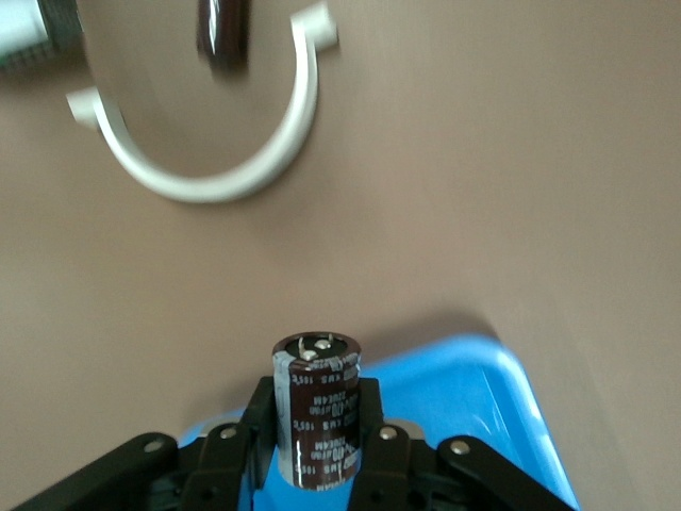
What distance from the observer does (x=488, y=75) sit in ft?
0.88

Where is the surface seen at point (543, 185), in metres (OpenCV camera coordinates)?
(0.131, -0.049, 0.270)

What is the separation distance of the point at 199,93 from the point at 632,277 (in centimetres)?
32.6

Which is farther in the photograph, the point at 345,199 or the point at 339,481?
the point at 345,199

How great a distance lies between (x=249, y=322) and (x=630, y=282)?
26.7 cm

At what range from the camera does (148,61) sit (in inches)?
12.04

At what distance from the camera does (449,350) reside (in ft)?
0.84

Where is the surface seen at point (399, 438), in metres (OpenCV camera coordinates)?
(0.016, 0.050, 0.116)

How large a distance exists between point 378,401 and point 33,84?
0.37m

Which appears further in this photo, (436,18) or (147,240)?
(147,240)

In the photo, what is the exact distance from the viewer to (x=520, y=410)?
0.853 ft

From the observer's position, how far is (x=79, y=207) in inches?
12.96

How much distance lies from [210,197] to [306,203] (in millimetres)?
68

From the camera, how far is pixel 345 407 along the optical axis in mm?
135

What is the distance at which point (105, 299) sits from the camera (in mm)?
335

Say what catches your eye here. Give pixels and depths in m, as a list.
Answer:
- dark-brown capacitor [316, 373]: 0.129 m

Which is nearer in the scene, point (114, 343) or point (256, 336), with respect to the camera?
point (256, 336)

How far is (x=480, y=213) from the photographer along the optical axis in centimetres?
27.9
